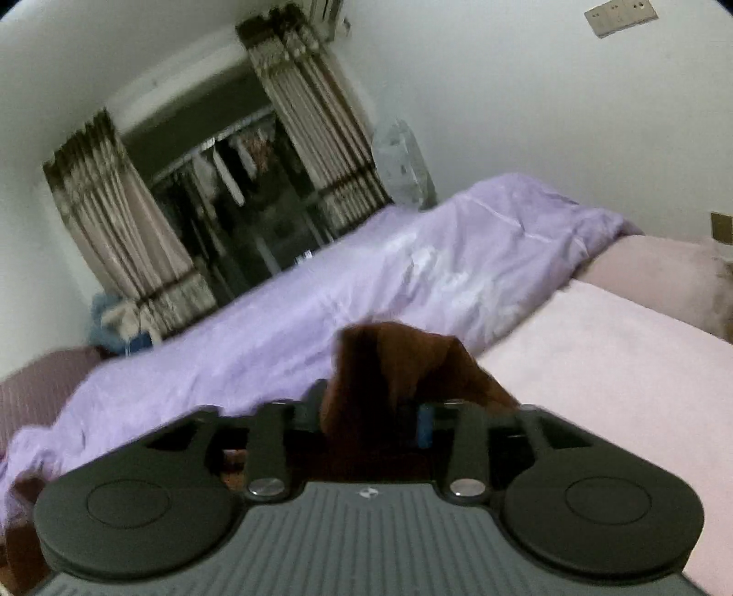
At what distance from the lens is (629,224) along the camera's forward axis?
471mm

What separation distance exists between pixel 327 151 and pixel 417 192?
0.681 meters

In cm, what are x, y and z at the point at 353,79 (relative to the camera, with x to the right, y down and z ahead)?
(-11.3, -171.0, 215.0)

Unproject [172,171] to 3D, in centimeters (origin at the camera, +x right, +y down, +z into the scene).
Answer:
(-169.4, -117.4, 243.3)

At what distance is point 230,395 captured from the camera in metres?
0.534

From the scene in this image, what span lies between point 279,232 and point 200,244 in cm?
77.8

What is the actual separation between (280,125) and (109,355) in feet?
7.425

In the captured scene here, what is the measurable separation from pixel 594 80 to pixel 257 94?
2558mm

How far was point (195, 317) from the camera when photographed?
2.074 meters

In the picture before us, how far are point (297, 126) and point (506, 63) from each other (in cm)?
154.2

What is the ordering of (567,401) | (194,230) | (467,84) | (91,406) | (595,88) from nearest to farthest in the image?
1. (567,401)
2. (595,88)
3. (91,406)
4. (467,84)
5. (194,230)

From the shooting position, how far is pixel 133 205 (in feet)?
6.216

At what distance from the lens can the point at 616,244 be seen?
458mm

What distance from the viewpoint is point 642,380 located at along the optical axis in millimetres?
248

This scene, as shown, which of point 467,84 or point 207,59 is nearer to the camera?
point 467,84

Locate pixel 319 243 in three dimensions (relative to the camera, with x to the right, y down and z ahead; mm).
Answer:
(-501, -652, 3415)

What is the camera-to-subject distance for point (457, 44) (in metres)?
1.119

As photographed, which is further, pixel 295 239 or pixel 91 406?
pixel 295 239

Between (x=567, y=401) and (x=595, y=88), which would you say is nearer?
(x=567, y=401)

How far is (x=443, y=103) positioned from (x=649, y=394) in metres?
1.711

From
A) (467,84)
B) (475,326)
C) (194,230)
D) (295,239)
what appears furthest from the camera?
(295,239)

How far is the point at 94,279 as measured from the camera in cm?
203.4

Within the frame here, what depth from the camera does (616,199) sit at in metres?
0.916
